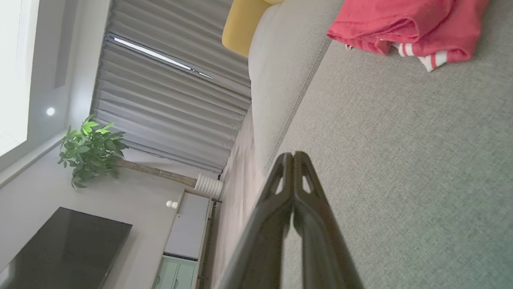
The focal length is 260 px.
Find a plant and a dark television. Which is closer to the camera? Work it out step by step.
Plant: at (92, 154), depth ≈ 287.1 cm
Dark television: at (52, 277), depth ≈ 193.6 cm
Compare the depths: 193.6 < 287.1
Closer to the camera: dark television
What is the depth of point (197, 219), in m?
2.780
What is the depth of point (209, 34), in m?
3.335
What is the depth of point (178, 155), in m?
3.977
